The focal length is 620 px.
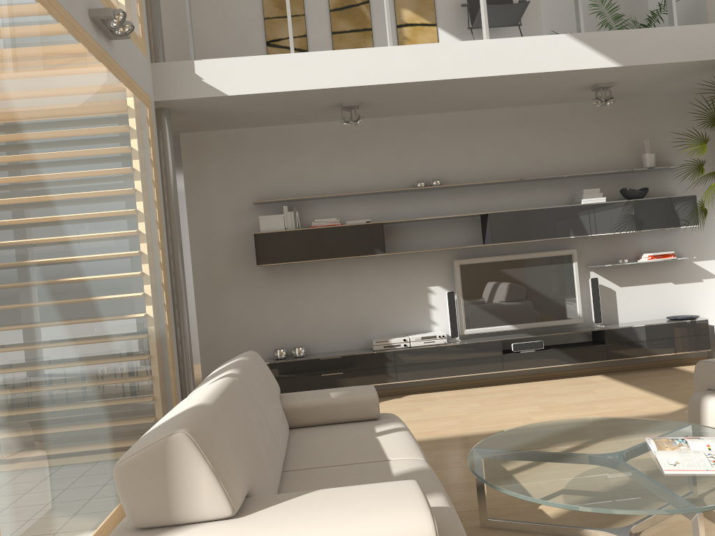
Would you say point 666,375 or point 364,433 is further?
point 666,375

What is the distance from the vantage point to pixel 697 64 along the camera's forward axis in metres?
5.24

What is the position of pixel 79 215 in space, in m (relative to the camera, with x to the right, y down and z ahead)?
(-1.40, -0.27, 3.11)

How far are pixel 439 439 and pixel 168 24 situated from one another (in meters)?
4.57

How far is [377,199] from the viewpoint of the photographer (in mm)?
6065

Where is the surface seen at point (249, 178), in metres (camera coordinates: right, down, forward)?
(-1.04, -0.87, 5.99)

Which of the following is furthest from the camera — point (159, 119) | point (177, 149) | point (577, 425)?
point (177, 149)

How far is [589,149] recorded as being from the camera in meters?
6.20

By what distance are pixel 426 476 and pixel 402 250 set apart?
382cm

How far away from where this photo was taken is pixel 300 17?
6027 mm

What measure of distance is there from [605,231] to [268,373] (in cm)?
395

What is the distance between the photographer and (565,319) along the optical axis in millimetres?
6077

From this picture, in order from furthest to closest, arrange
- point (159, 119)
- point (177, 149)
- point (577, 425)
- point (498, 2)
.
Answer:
point (177, 149) > point (498, 2) > point (159, 119) > point (577, 425)

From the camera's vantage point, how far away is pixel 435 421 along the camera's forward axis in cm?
484

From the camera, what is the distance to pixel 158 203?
4695 mm

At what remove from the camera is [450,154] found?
611 centimetres

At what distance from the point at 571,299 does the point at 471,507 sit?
347 centimetres

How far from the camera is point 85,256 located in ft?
10.3

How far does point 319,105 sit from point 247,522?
429 cm

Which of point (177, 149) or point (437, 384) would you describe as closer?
point (437, 384)

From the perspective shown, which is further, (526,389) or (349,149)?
(349,149)

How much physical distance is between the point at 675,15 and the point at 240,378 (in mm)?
4804

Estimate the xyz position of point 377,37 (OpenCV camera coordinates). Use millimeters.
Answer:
(195, -2265, 6077)
